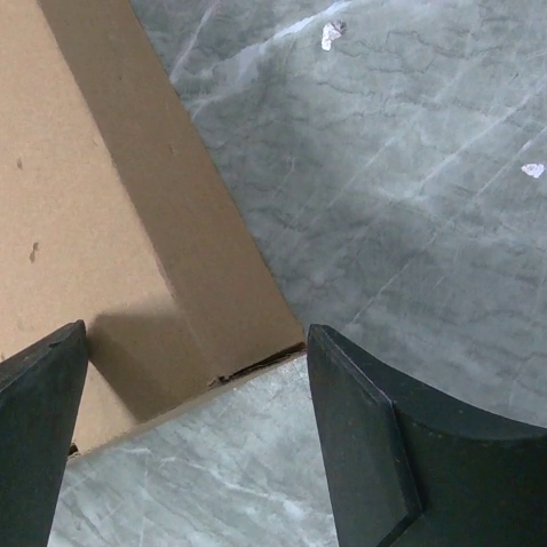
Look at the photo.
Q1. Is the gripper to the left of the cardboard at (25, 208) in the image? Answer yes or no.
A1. no

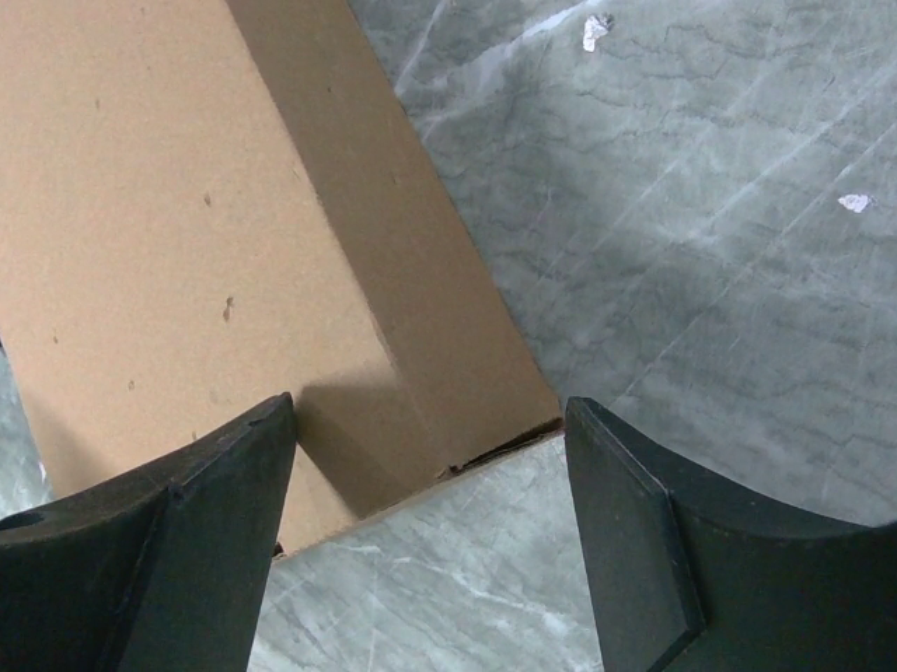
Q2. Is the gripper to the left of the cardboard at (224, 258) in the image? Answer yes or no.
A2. no

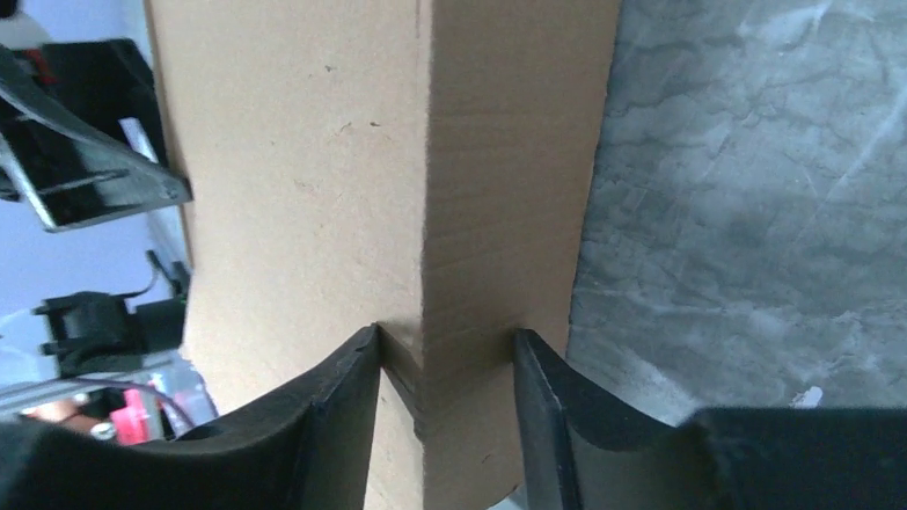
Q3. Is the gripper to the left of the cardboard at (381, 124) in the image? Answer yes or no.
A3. no

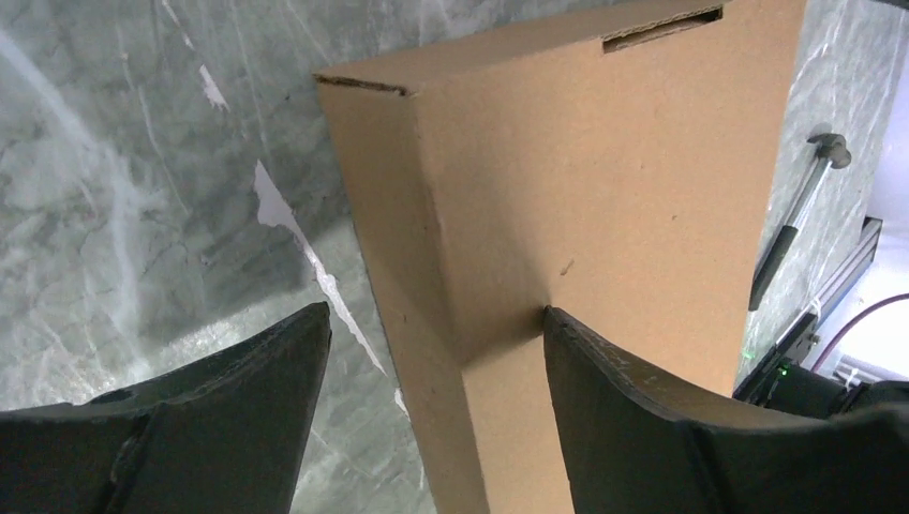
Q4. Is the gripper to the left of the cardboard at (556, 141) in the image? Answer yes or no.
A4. yes

